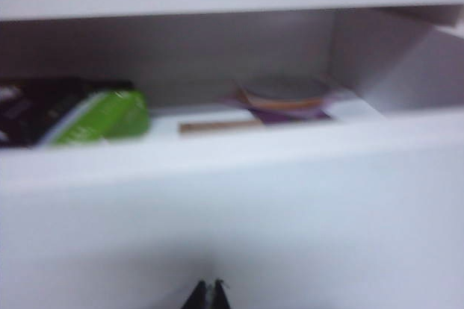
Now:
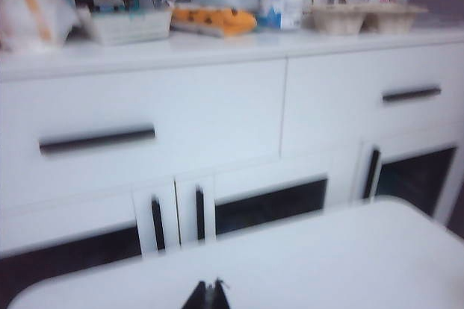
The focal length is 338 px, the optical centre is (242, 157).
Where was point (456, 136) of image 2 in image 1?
out of view
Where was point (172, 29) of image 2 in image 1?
out of view
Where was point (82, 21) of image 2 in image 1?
out of view
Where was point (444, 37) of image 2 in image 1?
out of view
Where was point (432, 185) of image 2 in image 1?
out of view
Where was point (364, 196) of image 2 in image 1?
out of view
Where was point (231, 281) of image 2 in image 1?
out of view
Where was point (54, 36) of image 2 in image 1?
out of view
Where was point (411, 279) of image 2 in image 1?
out of view
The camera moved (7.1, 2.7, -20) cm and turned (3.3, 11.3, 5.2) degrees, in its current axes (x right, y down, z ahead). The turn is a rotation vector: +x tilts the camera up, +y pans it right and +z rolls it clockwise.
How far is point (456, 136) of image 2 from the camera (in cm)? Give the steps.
Match in image 1: out of view, so can't triangulate
Estimated depth ≈ 84.5 cm
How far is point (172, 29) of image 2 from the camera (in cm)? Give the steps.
Match in image 1: out of view, so can't triangulate
Estimated depth ≈ 64.3 cm
